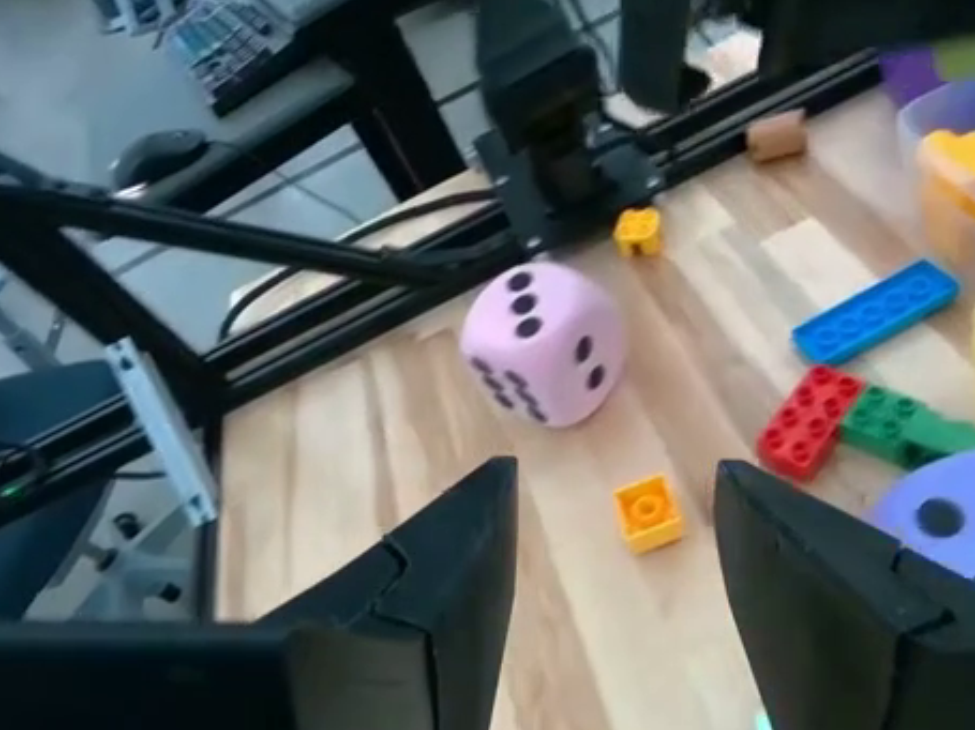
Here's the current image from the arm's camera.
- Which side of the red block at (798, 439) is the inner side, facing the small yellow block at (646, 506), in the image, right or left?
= left
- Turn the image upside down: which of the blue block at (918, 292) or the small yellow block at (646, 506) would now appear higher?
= the small yellow block
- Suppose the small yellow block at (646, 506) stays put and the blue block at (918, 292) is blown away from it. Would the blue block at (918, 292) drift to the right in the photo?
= yes
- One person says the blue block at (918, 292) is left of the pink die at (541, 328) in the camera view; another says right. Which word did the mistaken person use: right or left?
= left
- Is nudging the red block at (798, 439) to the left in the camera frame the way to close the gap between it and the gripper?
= yes
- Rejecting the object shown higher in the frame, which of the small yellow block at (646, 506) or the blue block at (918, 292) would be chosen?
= the small yellow block
